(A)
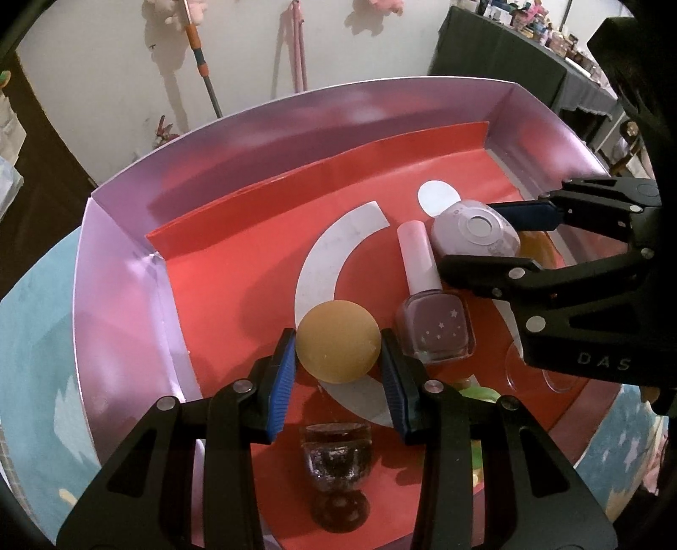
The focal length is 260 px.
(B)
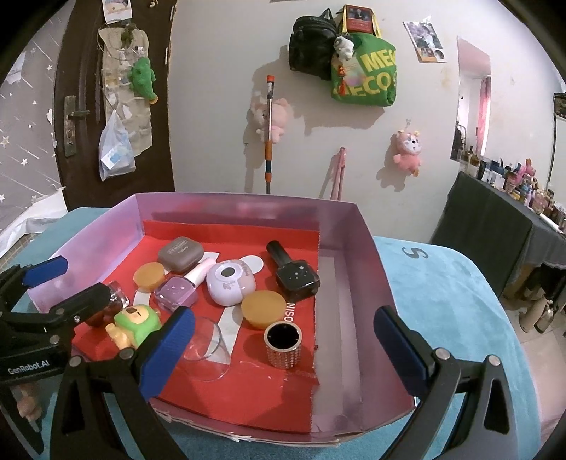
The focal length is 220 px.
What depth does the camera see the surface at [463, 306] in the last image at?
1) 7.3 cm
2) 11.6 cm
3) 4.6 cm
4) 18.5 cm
4
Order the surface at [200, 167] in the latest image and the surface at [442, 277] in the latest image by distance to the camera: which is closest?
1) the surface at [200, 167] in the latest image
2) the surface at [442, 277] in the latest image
2
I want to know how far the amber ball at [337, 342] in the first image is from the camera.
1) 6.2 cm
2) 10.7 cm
2
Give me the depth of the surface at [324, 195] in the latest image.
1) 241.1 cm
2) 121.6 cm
2
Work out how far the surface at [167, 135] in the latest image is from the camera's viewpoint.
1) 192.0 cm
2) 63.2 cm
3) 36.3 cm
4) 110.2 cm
4
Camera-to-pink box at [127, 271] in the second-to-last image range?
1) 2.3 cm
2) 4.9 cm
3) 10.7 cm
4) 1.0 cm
3
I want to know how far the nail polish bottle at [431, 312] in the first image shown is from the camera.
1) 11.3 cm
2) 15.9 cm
1
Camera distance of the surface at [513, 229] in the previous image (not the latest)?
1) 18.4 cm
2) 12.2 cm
2
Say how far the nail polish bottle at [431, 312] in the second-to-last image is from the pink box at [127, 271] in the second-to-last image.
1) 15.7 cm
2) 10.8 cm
1
